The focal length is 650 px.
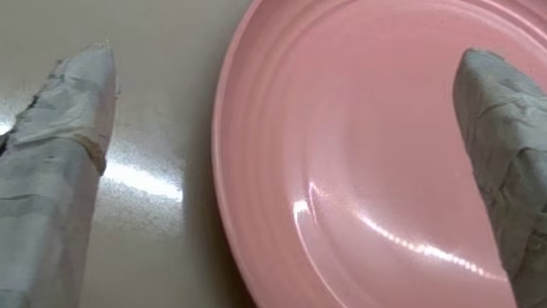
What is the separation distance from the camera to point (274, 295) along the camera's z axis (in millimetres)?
206

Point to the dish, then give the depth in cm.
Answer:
(392, 139), 24.1 cm

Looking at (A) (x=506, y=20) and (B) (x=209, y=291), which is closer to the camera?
(B) (x=209, y=291)

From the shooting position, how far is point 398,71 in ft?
0.823

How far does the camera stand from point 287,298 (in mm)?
210

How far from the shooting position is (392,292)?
0.224 metres

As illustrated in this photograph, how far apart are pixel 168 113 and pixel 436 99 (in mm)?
105

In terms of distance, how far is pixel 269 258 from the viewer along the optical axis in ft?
0.695

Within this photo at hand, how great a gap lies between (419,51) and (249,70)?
7.5 cm

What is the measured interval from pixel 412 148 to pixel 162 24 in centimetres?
10.3

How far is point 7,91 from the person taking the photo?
204mm

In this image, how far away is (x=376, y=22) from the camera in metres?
0.254

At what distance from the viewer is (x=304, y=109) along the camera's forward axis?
0.233 metres

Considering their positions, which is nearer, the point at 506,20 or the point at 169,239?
the point at 169,239

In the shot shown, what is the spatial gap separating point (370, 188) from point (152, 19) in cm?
9.9

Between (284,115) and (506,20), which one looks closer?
(284,115)

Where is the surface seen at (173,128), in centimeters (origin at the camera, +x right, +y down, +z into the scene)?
(-3.4, -0.9, 21.8)

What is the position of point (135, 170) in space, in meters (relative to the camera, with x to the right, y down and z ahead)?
(-0.046, 0.005, 0.210)
